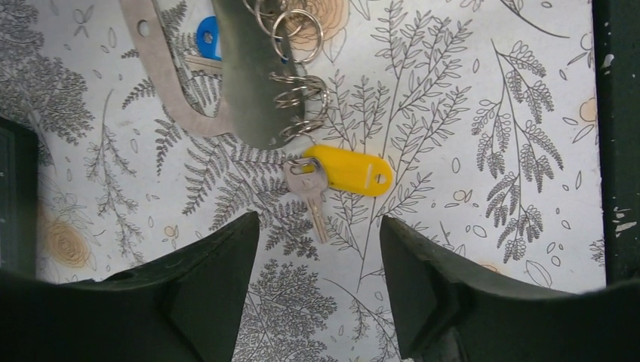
(1) The gripper needs to line up with the yellow tag at pixel <358, 171>; what side-to-side move does that take, in inches? Number only. Use signs: + is right.
Solution: 0.8
(2) does the bare key at pixel <307, 184> fall within 0.9 inches of gripper tips
Write 1 for yes and 0 for no.
Solution: 0
(3) How far must you still advance to be level with the yellow tag at pixel <358, 171>, in inches? Number only.
Solution: 1.2
